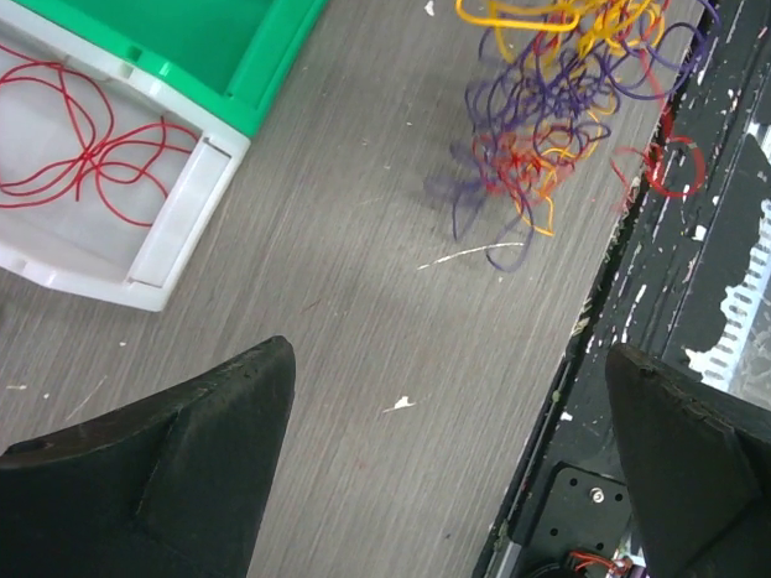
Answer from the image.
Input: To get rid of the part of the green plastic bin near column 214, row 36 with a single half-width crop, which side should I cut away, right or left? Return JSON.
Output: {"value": "left"}
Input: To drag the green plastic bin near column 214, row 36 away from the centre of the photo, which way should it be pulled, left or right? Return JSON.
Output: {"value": "left"}
